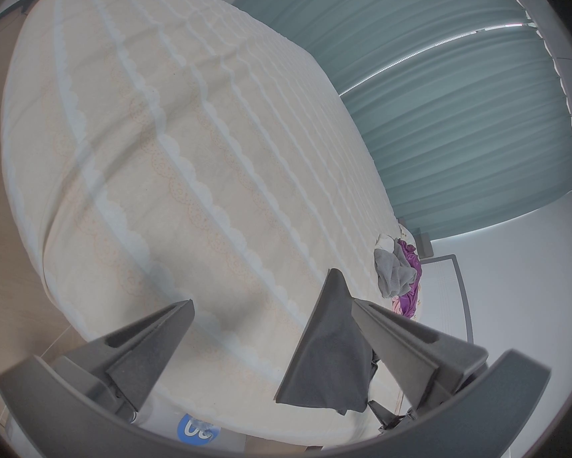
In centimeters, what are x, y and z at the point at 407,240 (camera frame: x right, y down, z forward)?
(95.5, 9.9, 121.4)

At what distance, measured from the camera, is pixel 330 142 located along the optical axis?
0.469m

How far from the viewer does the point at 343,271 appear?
0.337m

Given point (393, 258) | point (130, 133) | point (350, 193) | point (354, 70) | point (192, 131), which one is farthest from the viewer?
point (354, 70)

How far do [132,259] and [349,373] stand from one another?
1.181ft

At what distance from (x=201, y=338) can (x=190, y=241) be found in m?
0.084

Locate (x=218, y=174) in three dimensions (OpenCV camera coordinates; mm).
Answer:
(-72, -58, 171)

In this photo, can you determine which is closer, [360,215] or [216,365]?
[216,365]

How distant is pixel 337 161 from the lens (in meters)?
0.462

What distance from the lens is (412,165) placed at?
1.284 metres

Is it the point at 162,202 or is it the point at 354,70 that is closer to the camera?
the point at 162,202

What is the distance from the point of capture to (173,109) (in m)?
0.133

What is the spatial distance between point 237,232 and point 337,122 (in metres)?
0.681

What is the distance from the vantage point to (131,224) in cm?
10.1

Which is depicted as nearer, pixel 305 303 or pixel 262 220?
pixel 262 220

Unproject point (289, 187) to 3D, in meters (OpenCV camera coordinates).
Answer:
(0.006, -0.062, 0.260)

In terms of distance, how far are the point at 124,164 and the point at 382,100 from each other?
167.8 cm

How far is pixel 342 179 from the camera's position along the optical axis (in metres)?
0.454

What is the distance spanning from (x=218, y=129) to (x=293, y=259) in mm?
192

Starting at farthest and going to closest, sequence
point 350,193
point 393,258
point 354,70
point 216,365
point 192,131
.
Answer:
point 354,70 > point 393,258 > point 350,193 > point 192,131 > point 216,365

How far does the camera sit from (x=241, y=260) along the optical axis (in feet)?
0.561

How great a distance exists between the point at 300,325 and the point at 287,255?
0.096 meters

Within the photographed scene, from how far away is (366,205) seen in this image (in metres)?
0.600
